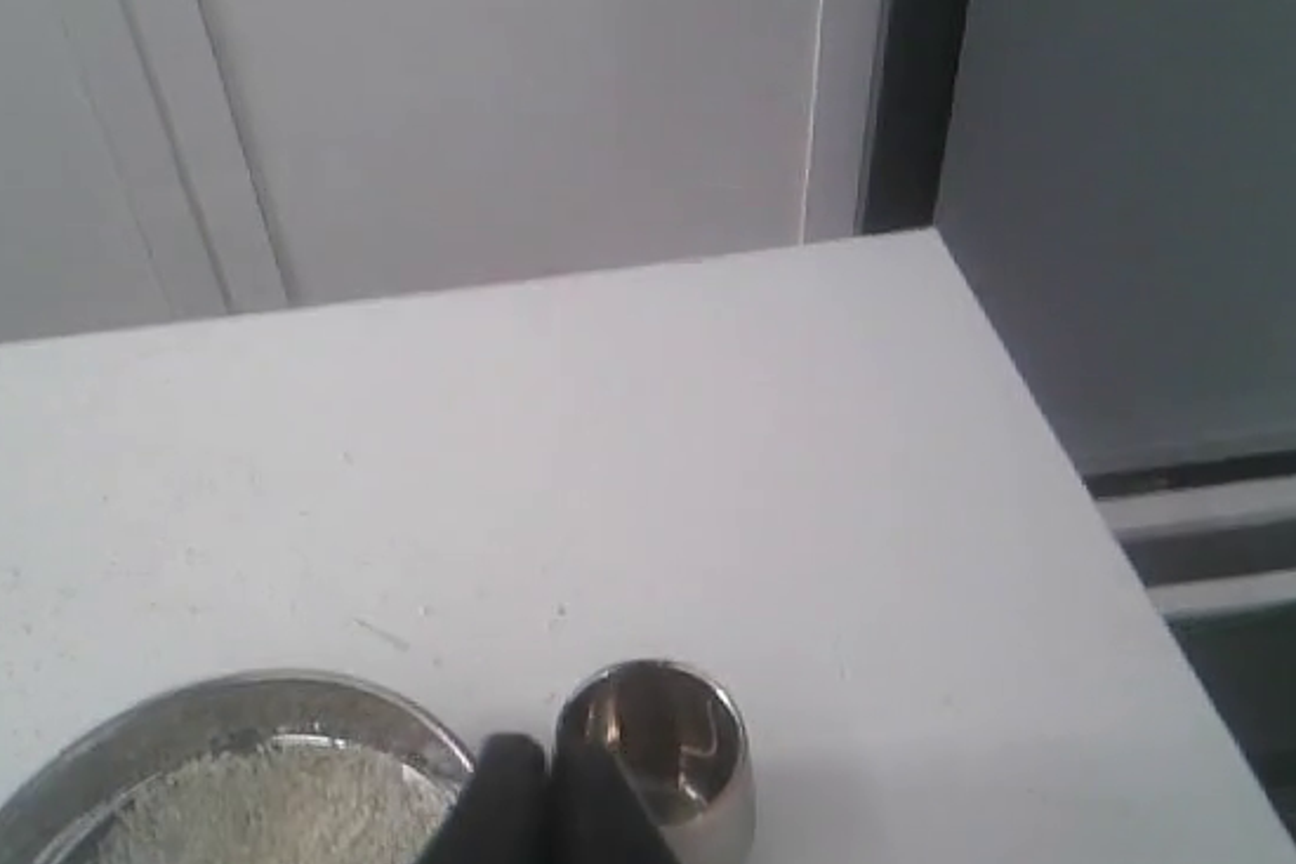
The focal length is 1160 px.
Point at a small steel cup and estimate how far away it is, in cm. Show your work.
Pixel: (658, 716)
Edge pixels: (594, 676), (753, 827)
Size in pixels = √((753 − 594)² + (827 − 676)²) = 219 px
Physical size ≈ 7.7 cm
Distance = focal length × physical size ÷ size in pixels = 1160 × 7.7 ÷ 219 = 40.8 cm
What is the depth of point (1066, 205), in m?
0.91
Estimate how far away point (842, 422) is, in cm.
62.3
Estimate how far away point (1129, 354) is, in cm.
101.7
